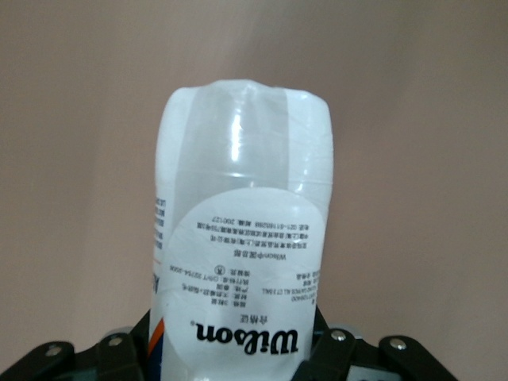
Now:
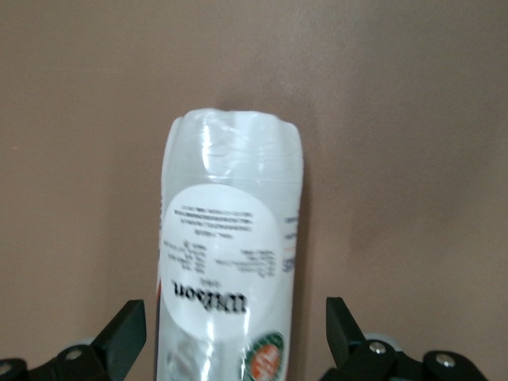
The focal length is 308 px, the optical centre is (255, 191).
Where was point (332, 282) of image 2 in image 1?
out of view
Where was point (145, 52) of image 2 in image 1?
[109, 262]
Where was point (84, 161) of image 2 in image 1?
[57, 333]
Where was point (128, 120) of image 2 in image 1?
[96, 307]
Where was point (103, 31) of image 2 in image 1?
[70, 240]
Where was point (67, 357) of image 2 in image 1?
on the gripper
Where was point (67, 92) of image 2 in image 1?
[37, 281]
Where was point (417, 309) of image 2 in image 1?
out of view
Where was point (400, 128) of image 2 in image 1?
hidden
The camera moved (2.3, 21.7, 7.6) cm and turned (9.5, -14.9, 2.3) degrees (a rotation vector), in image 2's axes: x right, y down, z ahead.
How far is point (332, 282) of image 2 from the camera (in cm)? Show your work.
In image 1: out of view, so can't triangulate
Depth ≈ 19.7 cm
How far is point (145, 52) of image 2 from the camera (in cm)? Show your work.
In image 1: (109, 262)
Lens distortion: small
Without the rotation = (109, 262) rotated by (-9.5, 14.9, -2.3) degrees = (197, 314)
Disparity in y = 314 − 52 = 262 px
Pixels from centre = 314 − 191 = 123 px
Depth = (focal length × move down − pixels from centre × move ahead) ÷ disparity = (308 × 21.7 − 123 × 7.6) ÷ 262 = (6683.6 − 934.8) ÷ 262 = 5748.8 ÷ 262 = 21.9 cm
